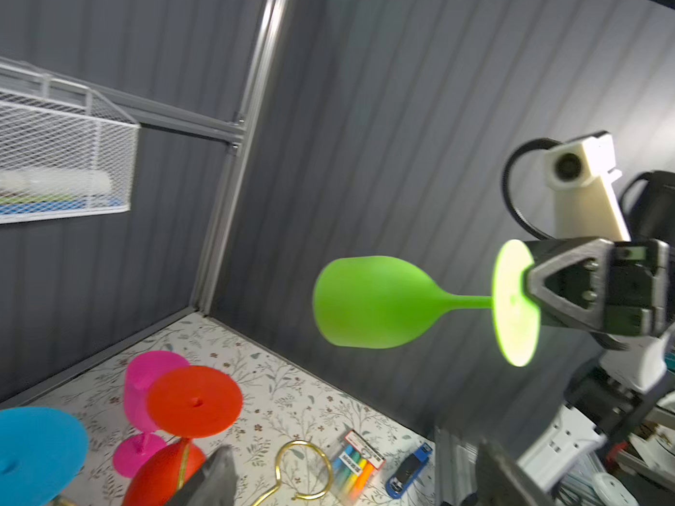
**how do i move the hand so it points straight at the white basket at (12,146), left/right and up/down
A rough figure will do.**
Move the gripper 34 centimetres left and 5 centimetres up.

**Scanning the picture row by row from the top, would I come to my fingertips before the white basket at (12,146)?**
No.

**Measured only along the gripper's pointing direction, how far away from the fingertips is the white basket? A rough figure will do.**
29 centimetres from the fingertips.

